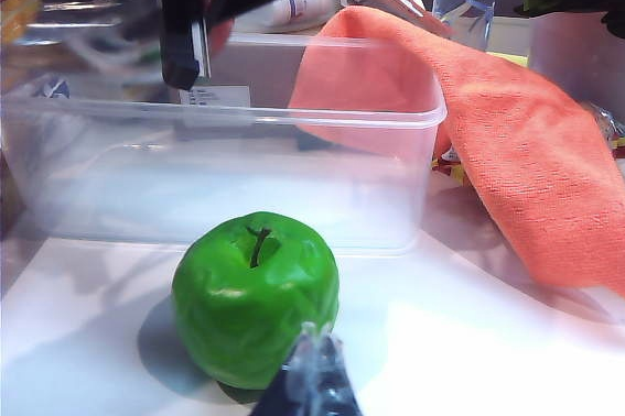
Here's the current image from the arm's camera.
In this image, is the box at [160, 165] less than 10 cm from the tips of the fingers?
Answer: No.
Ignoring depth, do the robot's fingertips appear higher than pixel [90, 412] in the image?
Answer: Yes.
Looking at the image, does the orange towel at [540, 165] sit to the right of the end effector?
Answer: Yes.
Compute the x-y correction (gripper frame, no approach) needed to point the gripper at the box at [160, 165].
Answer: Left: 11.6 cm; down: 8.7 cm.
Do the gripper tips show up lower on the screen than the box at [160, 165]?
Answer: Yes.
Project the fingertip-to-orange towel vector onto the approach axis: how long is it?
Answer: 19.6 cm.
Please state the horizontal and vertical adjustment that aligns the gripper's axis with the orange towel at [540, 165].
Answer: Right: 11.5 cm; down: 8.6 cm.
